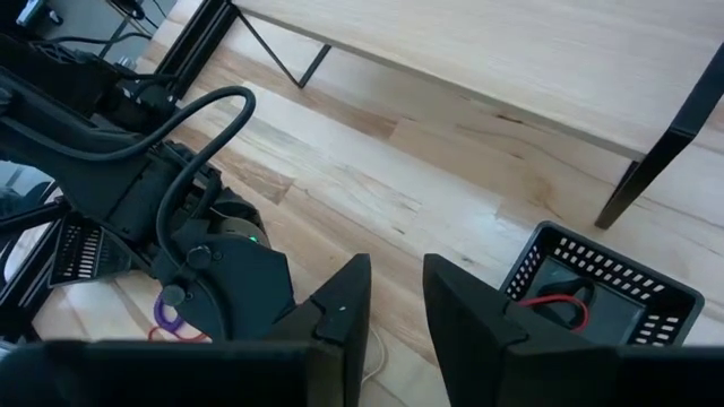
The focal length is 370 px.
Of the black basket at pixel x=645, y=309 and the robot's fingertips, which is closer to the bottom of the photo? the black basket at pixel x=645, y=309
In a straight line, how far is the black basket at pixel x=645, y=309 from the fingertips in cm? 29.1 centimeters
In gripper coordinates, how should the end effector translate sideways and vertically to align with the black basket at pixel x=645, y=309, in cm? right 21.6 centimeters / down 12.5 centimeters
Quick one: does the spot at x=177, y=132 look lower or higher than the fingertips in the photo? higher
